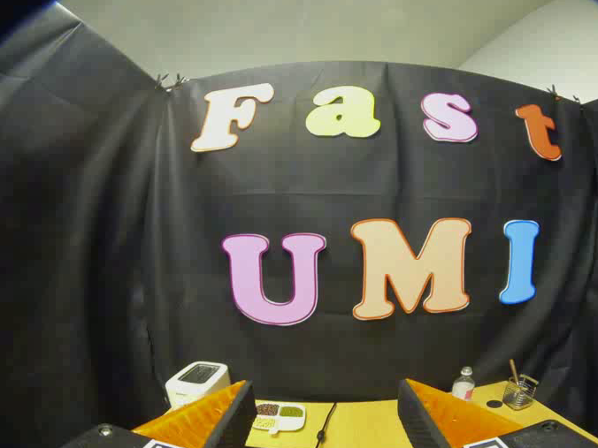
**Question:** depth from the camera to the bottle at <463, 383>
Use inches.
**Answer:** 20.8 inches

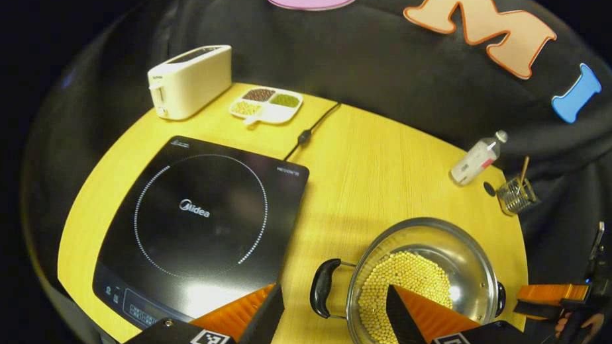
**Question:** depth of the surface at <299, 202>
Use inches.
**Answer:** 11.1 inches

